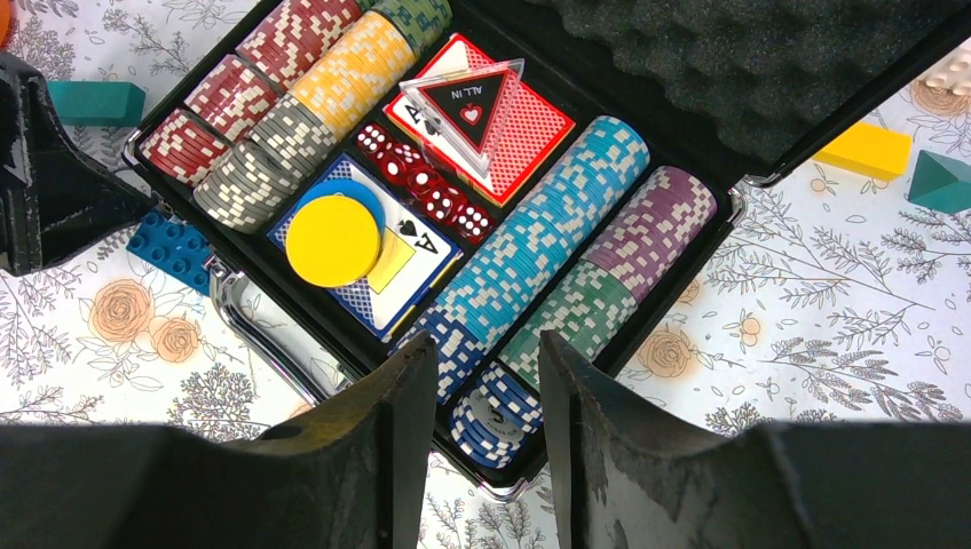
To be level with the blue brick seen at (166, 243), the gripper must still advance 12.6 centimeters.
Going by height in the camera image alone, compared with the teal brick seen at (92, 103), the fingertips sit lower.
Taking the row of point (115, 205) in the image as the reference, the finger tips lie below it.
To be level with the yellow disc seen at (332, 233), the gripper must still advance 10.6 centimeters.
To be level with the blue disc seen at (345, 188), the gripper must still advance 13.3 centimeters.
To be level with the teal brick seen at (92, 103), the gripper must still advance 20.6 centimeters.
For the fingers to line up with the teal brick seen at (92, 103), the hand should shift 25.4 centimeters left.
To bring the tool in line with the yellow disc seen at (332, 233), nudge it left.
